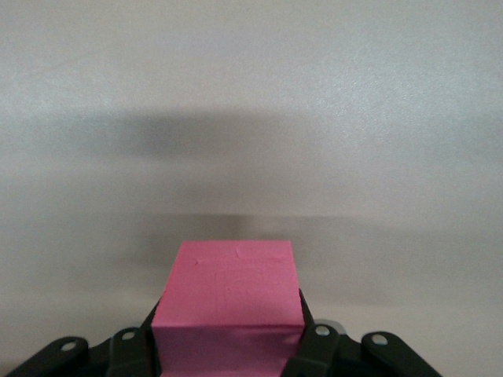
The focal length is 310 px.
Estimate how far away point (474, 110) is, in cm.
20.1
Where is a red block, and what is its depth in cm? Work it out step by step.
Pixel: (228, 321)
Opposite edges: (157, 308), (300, 308)
Apparent size = 300 − 157 = 143 px
True size ≈ 6.0 cm
Distance = focal length × true size ÷ apparent size = 310 × 6.0 ÷ 143 = 13.0 cm
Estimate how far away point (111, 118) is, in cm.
21.8
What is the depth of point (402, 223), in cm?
22.3
